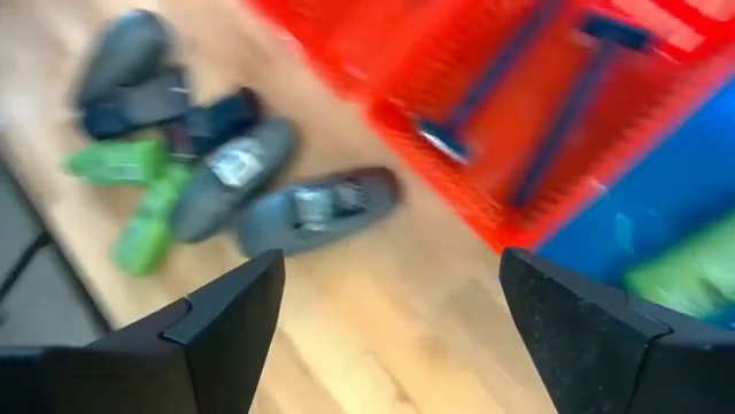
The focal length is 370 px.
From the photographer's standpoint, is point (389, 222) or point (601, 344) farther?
point (389, 222)

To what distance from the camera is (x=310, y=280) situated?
277 millimetres

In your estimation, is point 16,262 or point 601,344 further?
point 16,262

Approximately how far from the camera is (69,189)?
0.364 metres

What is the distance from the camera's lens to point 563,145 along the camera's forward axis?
219 millimetres

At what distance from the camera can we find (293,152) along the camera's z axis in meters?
0.279

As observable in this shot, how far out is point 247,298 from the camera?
0.079m

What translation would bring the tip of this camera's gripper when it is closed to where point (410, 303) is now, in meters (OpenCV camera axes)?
(0.019, 0.046, 0.144)

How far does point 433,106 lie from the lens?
243mm

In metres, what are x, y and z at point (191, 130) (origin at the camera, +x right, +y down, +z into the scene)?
(-0.136, -0.060, 0.291)

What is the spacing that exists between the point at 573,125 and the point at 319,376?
238 millimetres

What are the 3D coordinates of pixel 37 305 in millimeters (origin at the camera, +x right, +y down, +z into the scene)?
(-331, 98, 373)

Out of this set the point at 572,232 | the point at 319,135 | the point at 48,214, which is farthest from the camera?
the point at 48,214

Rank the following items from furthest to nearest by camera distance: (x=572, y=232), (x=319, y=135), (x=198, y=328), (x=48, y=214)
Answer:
1. (x=48, y=214)
2. (x=319, y=135)
3. (x=572, y=232)
4. (x=198, y=328)

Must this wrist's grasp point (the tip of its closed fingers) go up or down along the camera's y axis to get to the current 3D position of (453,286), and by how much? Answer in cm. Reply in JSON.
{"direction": "down", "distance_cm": 3.3}

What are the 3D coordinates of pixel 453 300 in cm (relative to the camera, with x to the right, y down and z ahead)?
(5.6, 6.0, 24.4)

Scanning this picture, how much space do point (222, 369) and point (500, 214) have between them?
0.608 feet

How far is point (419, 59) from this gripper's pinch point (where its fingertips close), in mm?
142

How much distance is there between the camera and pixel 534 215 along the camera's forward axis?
0.205 metres

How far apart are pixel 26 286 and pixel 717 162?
572mm

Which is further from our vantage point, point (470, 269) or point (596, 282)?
point (470, 269)

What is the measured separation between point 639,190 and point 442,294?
0.128 m

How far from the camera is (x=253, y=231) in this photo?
0.246 meters

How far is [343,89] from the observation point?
210mm

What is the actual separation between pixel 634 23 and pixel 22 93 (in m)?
0.541

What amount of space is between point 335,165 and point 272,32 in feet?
0.384

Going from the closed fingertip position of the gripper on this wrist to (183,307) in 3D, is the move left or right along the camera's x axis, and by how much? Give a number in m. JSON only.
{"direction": "left", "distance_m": 0.045}
